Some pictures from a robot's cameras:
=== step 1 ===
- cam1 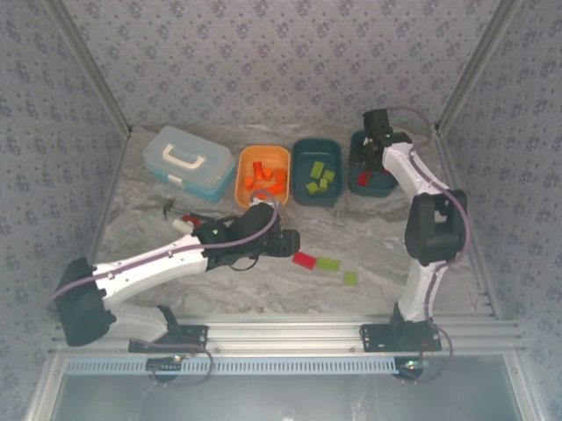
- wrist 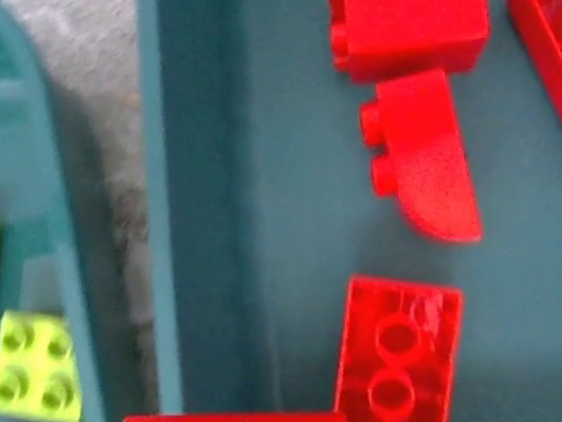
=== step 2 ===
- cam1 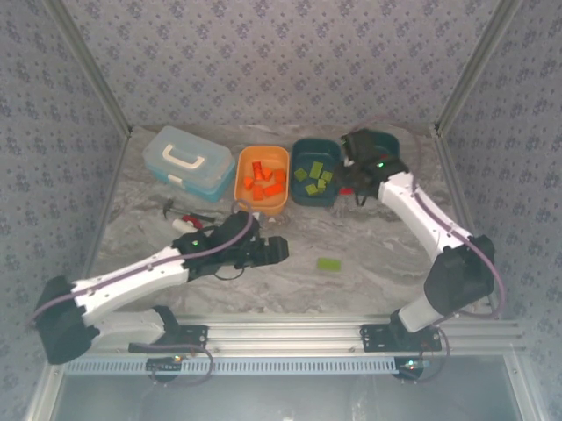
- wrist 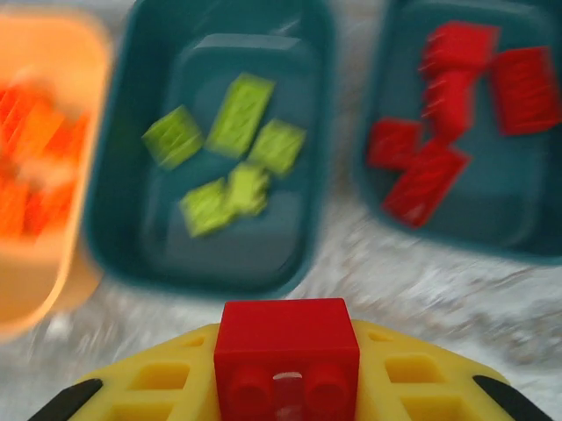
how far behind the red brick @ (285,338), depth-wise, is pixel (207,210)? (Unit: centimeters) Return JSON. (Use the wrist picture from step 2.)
{"result_cm": 20.0}

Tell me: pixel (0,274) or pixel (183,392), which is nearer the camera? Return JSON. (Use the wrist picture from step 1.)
{"result": "pixel (183,392)"}

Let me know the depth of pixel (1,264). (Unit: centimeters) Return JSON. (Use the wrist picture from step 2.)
{"result_cm": 29.8}

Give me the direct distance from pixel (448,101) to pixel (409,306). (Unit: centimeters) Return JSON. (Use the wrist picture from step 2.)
{"result_cm": 16.0}

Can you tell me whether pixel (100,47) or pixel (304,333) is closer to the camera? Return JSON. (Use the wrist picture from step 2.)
{"result": "pixel (304,333)"}

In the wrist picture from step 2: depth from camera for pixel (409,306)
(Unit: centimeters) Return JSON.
{"result_cm": 26.6}

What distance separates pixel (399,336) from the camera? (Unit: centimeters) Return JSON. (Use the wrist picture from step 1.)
{"result_cm": 18.3}

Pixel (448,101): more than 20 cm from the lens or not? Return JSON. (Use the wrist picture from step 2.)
{"result": true}

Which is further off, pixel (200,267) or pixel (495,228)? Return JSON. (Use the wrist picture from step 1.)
{"result": "pixel (495,228)"}

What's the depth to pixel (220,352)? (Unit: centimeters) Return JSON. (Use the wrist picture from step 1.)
{"result_cm": 17.5}

